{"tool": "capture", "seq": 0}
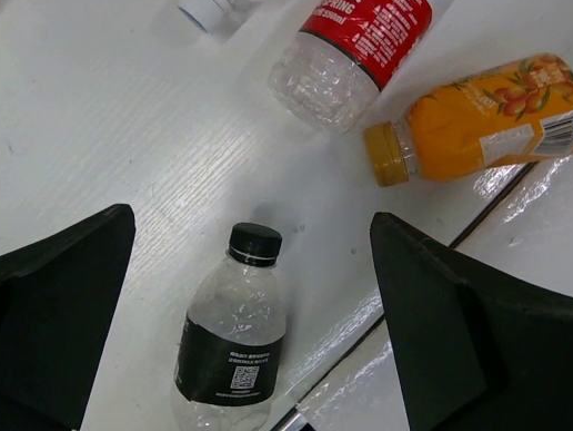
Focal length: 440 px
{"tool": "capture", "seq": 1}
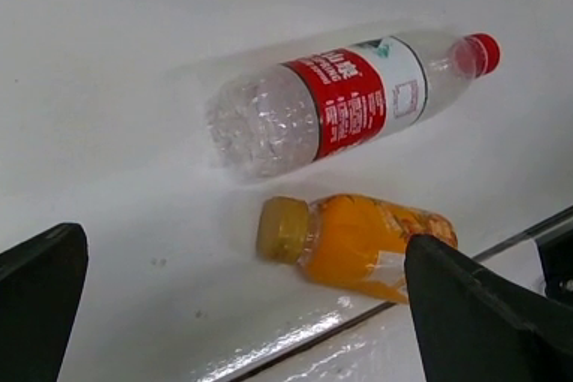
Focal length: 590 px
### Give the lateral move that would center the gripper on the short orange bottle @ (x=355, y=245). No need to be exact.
57 millimetres to the right

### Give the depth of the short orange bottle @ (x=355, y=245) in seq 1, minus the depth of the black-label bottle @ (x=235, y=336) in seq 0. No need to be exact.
95 millimetres

